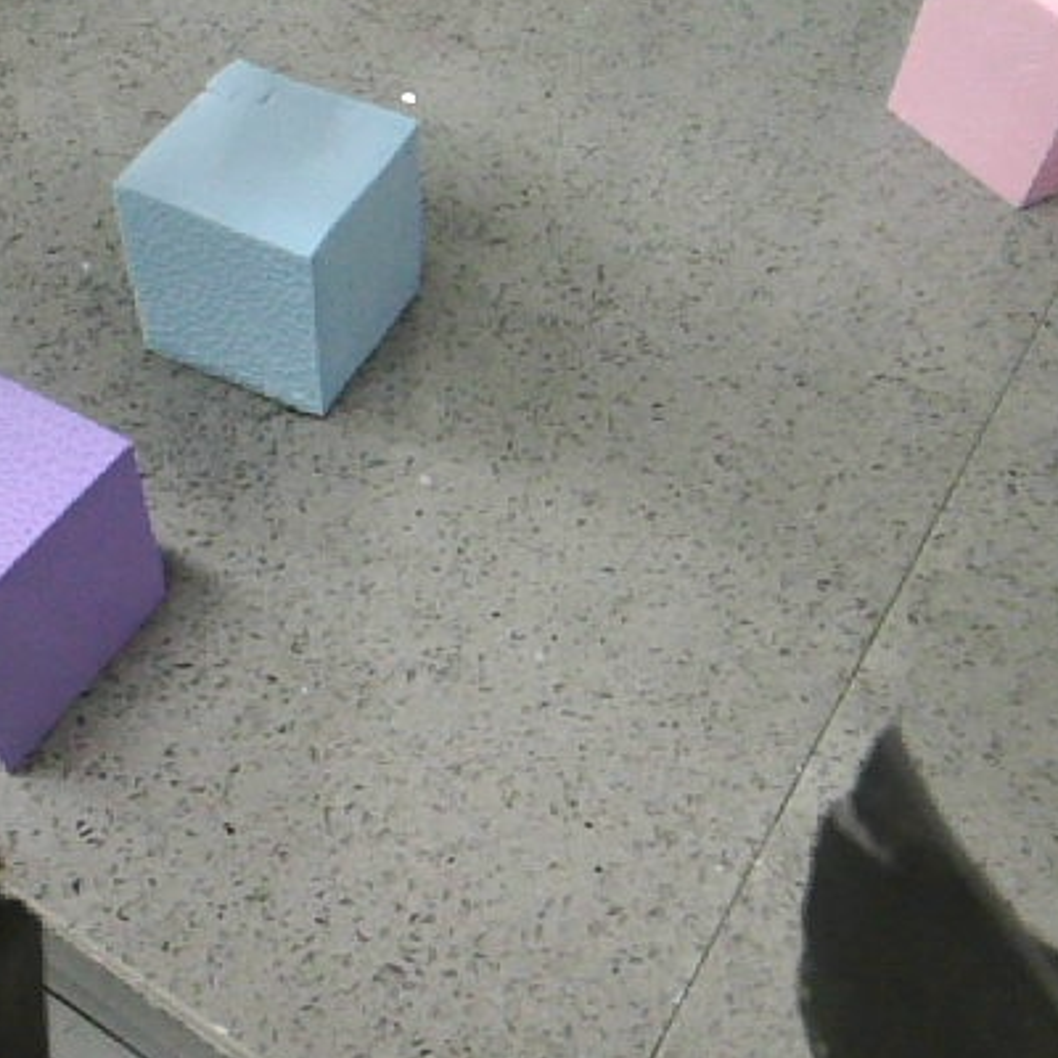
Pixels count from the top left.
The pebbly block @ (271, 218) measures 9.3 centimetres across.
